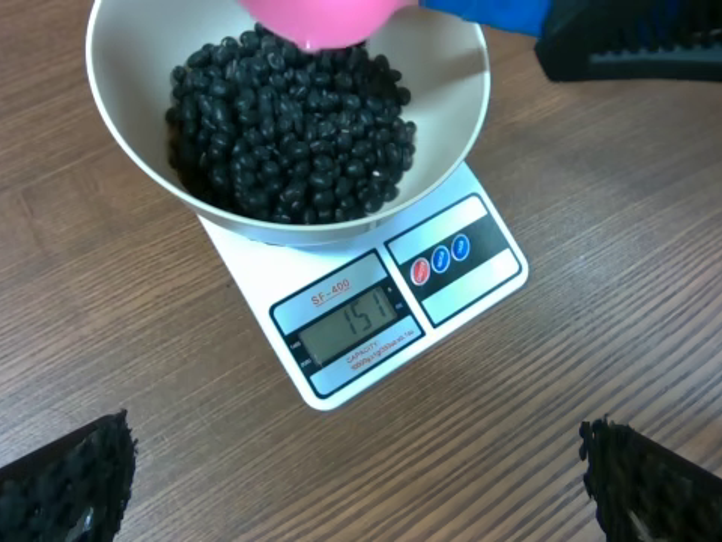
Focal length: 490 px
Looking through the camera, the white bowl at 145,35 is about 22.7 centimeters away.
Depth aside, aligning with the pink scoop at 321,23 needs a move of 1.9 centimeters to the left and 7.6 centimeters up.
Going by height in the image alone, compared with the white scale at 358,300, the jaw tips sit lower.
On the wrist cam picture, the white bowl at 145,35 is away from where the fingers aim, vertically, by 7.2 centimeters up.
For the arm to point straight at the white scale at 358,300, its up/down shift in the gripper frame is 5.9 centimeters down.
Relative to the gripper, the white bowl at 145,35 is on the left.
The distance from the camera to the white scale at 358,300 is 26.6 centimeters.
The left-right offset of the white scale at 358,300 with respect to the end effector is 0.7 centimeters to the left.
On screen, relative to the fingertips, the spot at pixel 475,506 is lower.
